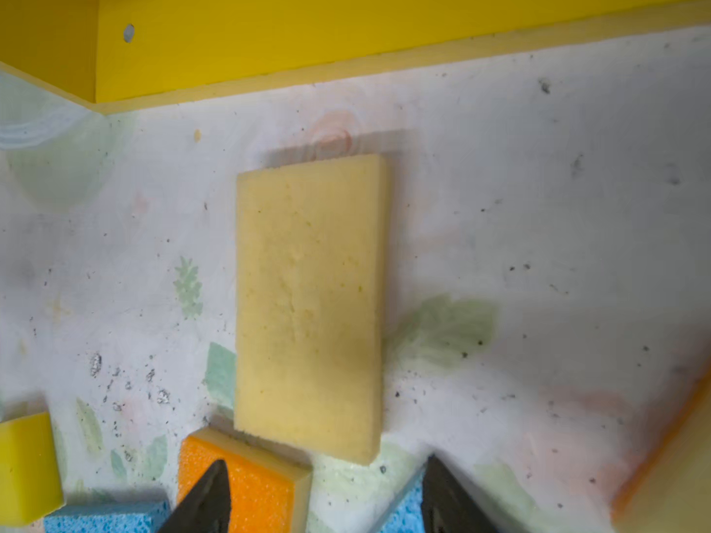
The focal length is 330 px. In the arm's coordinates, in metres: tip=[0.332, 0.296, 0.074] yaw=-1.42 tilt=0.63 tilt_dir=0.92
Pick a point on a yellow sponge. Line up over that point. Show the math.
Yellow sponge: pixel (10, 458)
Where the gripper would land: (368, 422)
Error right in the image ≈ -0.273 m
Error up in the image ≈ -0.070 m
Image right, in the arm's axes = (cos(yaw), sin(yaw)) = (cos(-1.42), sin(-1.42)) = (0.150, -0.989)
Image up, in the arm's axes = (-sin(yaw), cos(yaw)) = (0.989, 0.150)
Move = error right × image right + error up × image up = -0.273 × (0.150, -0.989) + (-0.070) × (0.989, 0.150) = (-0.110, 0.259) m
Target = tip + move = (0.332, 0.296) + (-0.110, 0.259) = (0.222, 0.555) m
Distance to move = √((-0.110)² + 0.259²) = 0.281 m
Already lined up (within 0.02 m)? 0.281 ≥ 0.02, so no
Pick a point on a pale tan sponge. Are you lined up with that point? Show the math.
Pale tan sponge: pixel (313, 209)
Where the gripper would land: (368, 422)
Error right in the image ≈ -0.025 m
Error up in the image ≈ 0.081 m
Image right, in the arm's axes = (cos(yaw), sin(yaw)) = (cos(-1.42), sin(-1.42)) = (0.150, -0.989)
Image up, in the arm's axes = (-sin(yaw), cos(yaw)) = (0.989, 0.150)
Move = error right × image right + error up × image up = -0.025 × (0.150, -0.989) + 0.081 × (0.989, 0.150) = (0.076, 0.037) m
Target = tip + move = (0.332, 0.296) + (0.076, 0.037) = (0.408, 0.333) m
Distance to move = √(0.076² + 0.037²) = 0.085 m
Lined up (within 0.02 m)? 0.085 ≥ 0.02, so no
